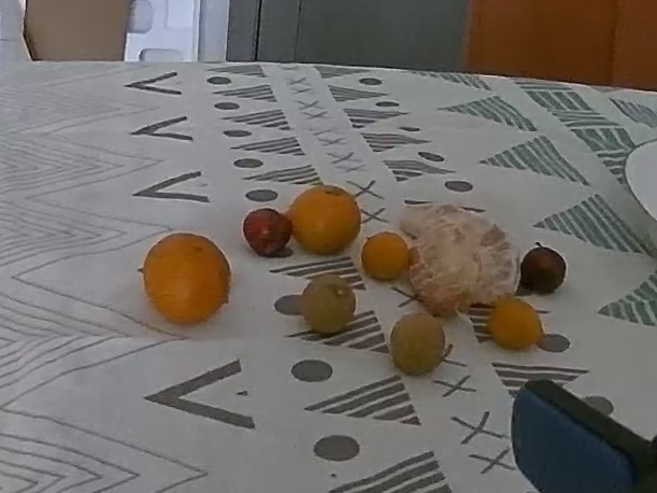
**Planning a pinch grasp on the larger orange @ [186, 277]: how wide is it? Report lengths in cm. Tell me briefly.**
A grasp on the larger orange @ [186, 277] requires a jaw opening of about 4.1 cm.

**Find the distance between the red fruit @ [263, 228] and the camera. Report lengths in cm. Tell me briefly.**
The red fruit @ [263, 228] is at a depth of 42.4 cm.

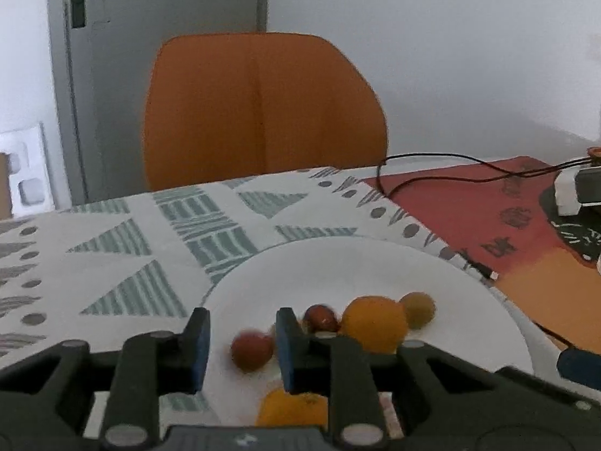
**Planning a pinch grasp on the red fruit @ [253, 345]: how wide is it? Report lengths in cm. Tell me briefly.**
A grasp on the red fruit @ [253, 345] requires a jaw opening of about 2.7 cm.

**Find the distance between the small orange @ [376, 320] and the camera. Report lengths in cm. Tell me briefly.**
The small orange @ [376, 320] is at a depth of 23.0 cm.

